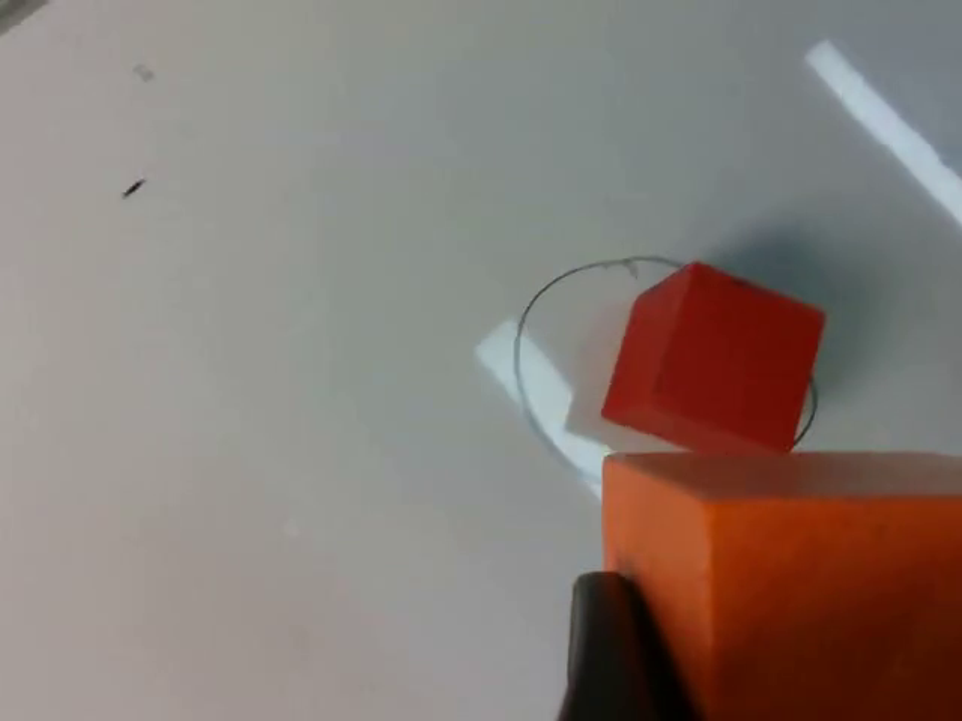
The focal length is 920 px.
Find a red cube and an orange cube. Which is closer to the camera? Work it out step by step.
Red cube: at (714, 362), depth ≈ 29.4 cm
Orange cube: at (795, 586), depth ≈ 9.0 cm
Comparison: 9.0 < 29.4
Answer: orange cube
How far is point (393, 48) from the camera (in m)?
0.357
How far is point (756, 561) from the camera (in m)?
0.091
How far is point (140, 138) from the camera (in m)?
0.334
